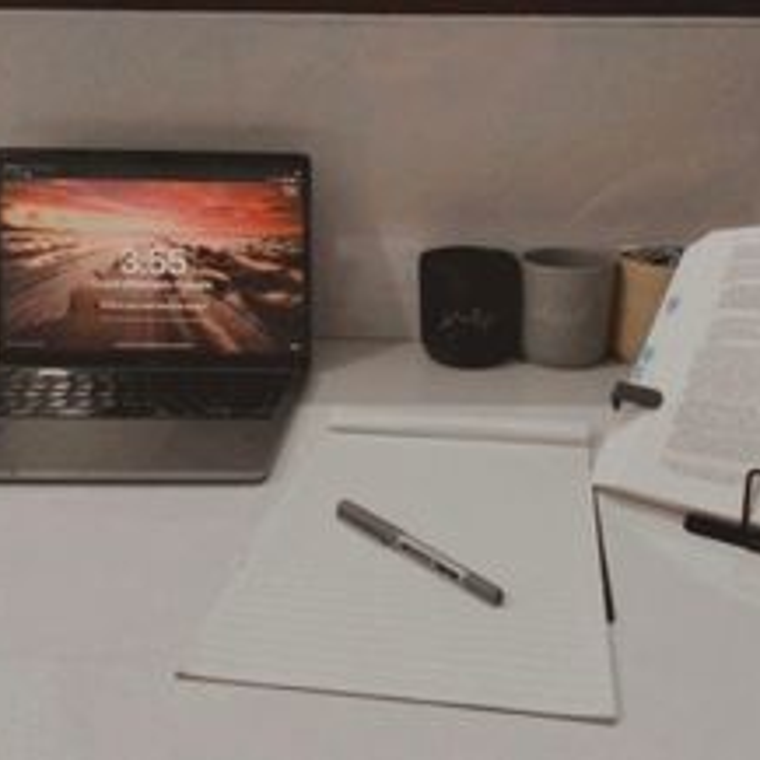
Teleop here, how wide is the white notepad at pixel column 408, row 607 so I can set the jaws, in mm? No need to be exact. 201 mm
Tell me the distance between the laptop keyboard at pixel column 120, row 394 and the white notepad at pixel column 408, row 607. In mm, please. No need to be exact. 360 mm
Identify the one closer to the camera: the white notepad at pixel column 408, row 607 or the laptop at pixel column 127, row 323. the white notepad
